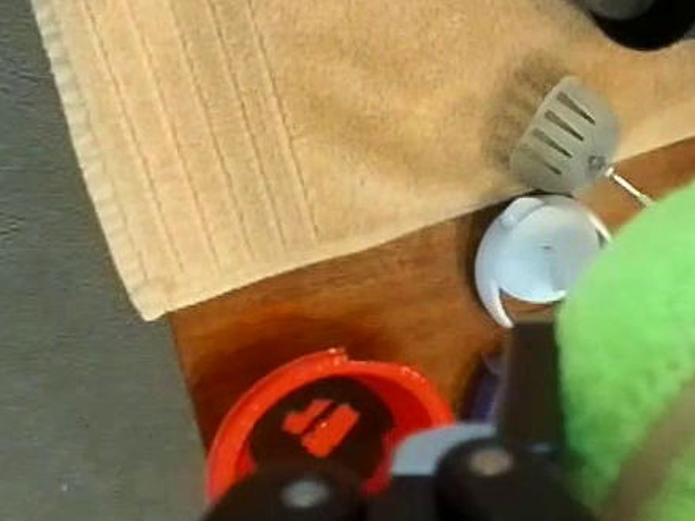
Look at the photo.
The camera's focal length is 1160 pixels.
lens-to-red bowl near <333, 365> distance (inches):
27
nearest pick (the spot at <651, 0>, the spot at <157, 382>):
spot at <651, 0>
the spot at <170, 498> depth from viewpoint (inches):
68
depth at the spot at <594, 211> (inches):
29
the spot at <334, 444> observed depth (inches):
30
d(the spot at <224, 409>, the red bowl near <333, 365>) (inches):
3
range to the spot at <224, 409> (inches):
29
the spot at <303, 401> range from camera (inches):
29
